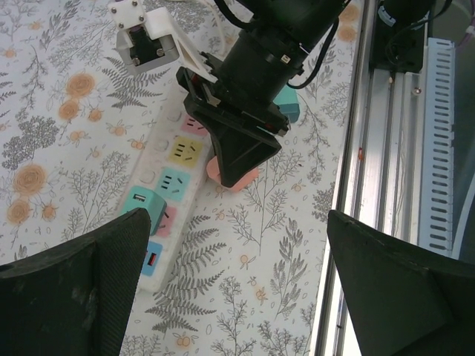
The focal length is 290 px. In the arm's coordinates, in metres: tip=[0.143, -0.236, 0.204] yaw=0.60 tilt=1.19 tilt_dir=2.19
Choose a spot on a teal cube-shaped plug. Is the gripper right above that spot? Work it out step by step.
Teal cube-shaped plug: at (141, 196)
Going straight down, the gripper lands at: (245, 248)
Offset right in the image ≈ -0.099 m
Offset up in the image ≈ 0.043 m
Image right, in the arm's axes = (cos(yaw), sin(yaw)) = (cos(0.60), sin(0.60)) = (0.825, 0.565)
Image up, in the arm's axes = (-sin(yaw), cos(yaw)) = (-0.565, 0.825)
Move = offset right × image right + offset up × image up = -0.099 × (0.825, 0.565) + 0.043 × (-0.565, 0.825) = (-0.106, -0.020) m
New position = tip + move = (0.143, -0.236) + (-0.106, -0.020) = (0.037, -0.256) m
Distance to move = √((-0.106)² + (-0.020)²) = 0.108 m
Lined up (within 0.02 m)? 0.108 ≥ 0.02, so no
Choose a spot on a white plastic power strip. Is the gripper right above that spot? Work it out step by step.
White plastic power strip: at (171, 167)
Going straight down, the gripper lands at: (245, 248)
Offset right in the image ≈ -0.085 m
Offset up in the image ≈ 0.090 m
Image right, in the arm's axes = (cos(yaw), sin(yaw)) = (cos(0.60), sin(0.60)) = (0.825, 0.565)
Image up, in the arm's axes = (-sin(yaw), cos(yaw)) = (-0.565, 0.825)
Move = offset right × image right + offset up × image up = -0.085 × (0.825, 0.565) + 0.090 × (-0.565, 0.825) = (-0.121, 0.026) m
New position = tip + move = (0.143, -0.236) + (-0.121, 0.026) = (0.022, -0.210) m
Distance to move = √((-0.121)² + 0.026²) = 0.124 m
Lined up (within 0.02 m)? 0.124 ≥ 0.02, so no
